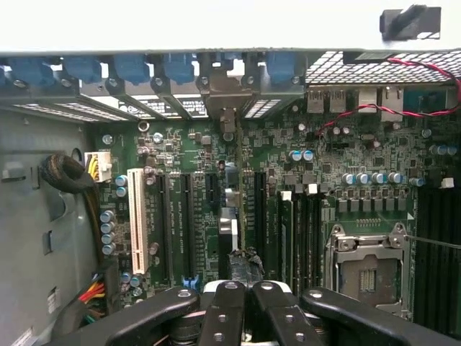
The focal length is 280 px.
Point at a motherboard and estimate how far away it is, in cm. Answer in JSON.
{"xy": [319, 207], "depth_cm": 24.1}
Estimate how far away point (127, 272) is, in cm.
24.0
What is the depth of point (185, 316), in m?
0.093
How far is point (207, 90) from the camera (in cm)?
12.8
